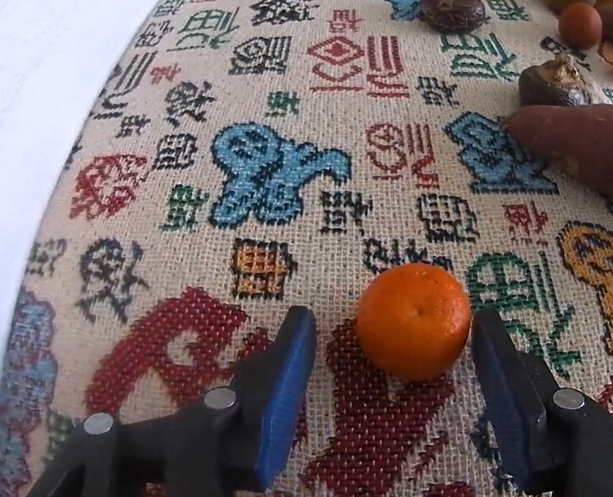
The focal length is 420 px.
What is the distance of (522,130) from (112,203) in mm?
176

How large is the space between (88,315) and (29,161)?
76mm

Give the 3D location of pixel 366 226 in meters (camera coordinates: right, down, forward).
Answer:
(0.022, -0.008, 0.152)

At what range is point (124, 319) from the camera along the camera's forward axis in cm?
14.1

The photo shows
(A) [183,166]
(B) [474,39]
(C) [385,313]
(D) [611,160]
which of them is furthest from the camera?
(B) [474,39]

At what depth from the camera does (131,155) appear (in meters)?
0.185

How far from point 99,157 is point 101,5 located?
0.099m

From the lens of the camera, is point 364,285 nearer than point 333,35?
Yes

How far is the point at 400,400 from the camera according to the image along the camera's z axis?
0.118 m

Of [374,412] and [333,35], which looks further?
[333,35]

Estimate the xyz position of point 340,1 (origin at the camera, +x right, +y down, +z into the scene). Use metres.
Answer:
(0.017, -0.167, 0.252)

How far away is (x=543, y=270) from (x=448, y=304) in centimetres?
5.6

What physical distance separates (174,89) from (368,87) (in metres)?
0.104

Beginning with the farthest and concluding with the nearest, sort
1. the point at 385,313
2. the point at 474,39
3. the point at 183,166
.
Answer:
the point at 474,39 > the point at 183,166 > the point at 385,313

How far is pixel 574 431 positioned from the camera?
0.062 m

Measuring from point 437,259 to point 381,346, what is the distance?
0.048 meters

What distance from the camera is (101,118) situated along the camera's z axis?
205 millimetres

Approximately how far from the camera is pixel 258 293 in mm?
142

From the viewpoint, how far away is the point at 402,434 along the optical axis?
0.112 m

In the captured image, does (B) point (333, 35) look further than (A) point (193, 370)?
Yes

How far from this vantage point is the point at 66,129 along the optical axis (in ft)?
0.609

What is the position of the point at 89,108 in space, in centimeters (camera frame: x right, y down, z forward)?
(-12.5, -7.3, 20.5)

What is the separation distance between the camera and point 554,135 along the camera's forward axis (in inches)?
5.52
